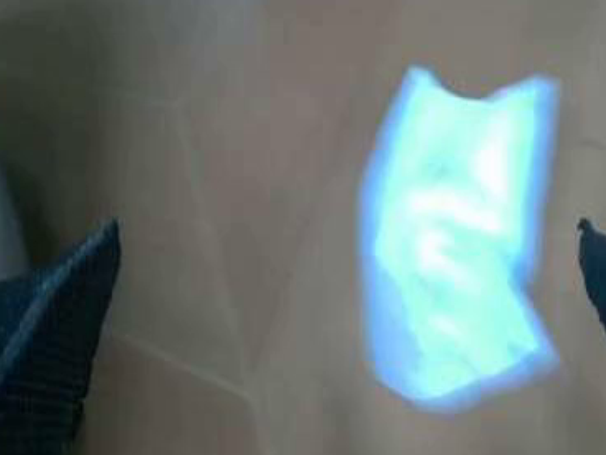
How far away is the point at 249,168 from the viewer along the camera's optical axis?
37.6cm

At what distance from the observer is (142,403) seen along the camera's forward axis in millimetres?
311

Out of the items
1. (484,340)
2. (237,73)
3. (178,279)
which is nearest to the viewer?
(484,340)

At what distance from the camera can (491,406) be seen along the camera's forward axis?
26.4cm

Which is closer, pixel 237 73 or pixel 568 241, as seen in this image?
pixel 568 241

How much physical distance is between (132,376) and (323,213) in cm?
14.0

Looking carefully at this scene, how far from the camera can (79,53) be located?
1.607 feet

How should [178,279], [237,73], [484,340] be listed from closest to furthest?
[484,340] < [178,279] < [237,73]

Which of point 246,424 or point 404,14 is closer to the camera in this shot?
point 246,424

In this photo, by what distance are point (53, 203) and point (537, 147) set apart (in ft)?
1.127

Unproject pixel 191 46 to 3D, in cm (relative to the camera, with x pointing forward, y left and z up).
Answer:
(45.9, 9.6, 11.7)

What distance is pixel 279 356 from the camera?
1.001 feet

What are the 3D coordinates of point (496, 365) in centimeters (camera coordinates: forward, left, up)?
(26.5, -9.6, -5.1)

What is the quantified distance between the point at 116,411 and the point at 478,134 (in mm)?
252

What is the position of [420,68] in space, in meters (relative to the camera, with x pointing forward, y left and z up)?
(0.381, -0.083, 0.085)

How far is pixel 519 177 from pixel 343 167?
0.359 feet

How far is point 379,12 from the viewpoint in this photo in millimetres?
422

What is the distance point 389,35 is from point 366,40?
0.057 feet

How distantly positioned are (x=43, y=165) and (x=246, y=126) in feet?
0.563

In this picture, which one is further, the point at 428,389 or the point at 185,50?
the point at 185,50

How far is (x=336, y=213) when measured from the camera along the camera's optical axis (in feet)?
1.116

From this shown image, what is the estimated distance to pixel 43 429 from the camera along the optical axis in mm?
85

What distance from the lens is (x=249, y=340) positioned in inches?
12.37
